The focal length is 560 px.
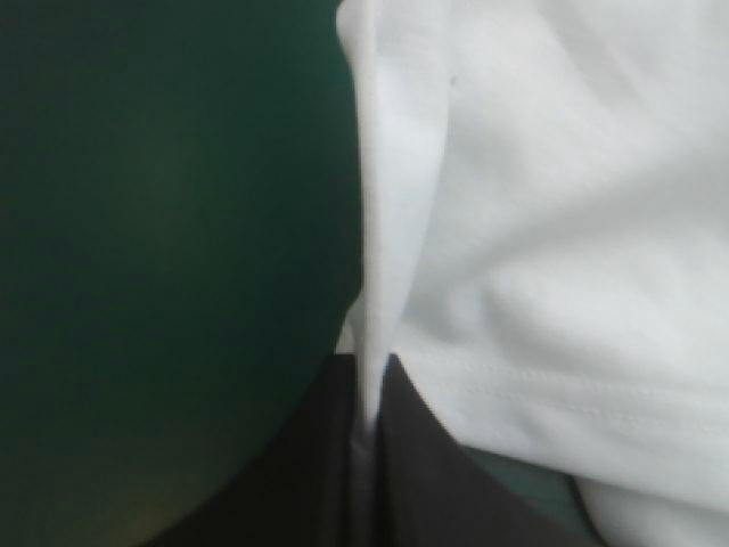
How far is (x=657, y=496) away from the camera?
0.141m

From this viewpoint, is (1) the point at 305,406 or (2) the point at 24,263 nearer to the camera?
(1) the point at 305,406

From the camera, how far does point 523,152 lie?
0.564 feet

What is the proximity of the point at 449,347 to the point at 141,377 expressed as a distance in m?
0.086

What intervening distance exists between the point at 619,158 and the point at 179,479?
15.4cm

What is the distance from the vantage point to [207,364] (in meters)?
0.156

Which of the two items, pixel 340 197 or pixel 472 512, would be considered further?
pixel 340 197

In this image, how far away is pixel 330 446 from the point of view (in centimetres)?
8.1

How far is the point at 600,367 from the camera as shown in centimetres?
15.2

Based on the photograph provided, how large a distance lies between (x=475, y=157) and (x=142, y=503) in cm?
13.3

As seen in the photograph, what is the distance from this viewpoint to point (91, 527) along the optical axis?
0.477 feet

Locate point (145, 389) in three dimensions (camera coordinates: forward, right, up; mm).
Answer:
(155, -59, -39)

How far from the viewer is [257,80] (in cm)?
18.5

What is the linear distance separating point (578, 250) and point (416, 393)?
3.56 inches

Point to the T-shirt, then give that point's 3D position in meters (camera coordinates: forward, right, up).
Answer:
(547, 228), at (0.166, 0.055, 0.005)

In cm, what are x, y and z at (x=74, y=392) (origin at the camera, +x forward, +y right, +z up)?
(15.7, -7.8, -4.1)

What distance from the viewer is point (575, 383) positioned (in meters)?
0.152
